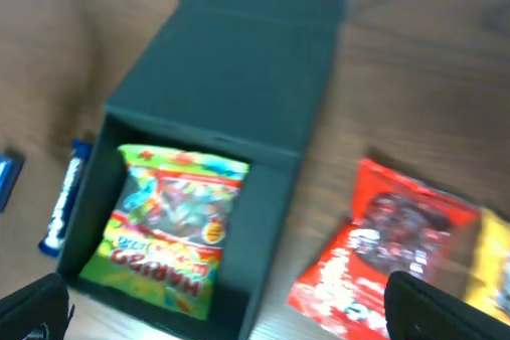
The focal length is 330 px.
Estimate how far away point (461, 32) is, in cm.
33.0
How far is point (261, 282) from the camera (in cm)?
27.1
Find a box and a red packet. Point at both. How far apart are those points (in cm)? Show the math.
Box: pixel (218, 94), depth ≈ 32.1 cm
Red packet: pixel (406, 215), depth ≈ 29.3 cm
Difference across the image ≈ 20.6 cm
Depth difference = 32.1 - 29.3 = 2.8 cm
Total distance = sqrt(difference across the image^2 + depth difference^2) = sqrt(20.6^2 + 2.8^2) = 20.8 cm
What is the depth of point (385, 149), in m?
0.335
